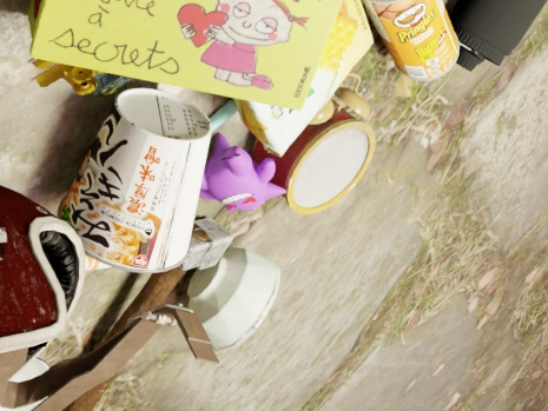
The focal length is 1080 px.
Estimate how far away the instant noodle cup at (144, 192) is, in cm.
93.8
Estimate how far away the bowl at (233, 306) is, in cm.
117.0
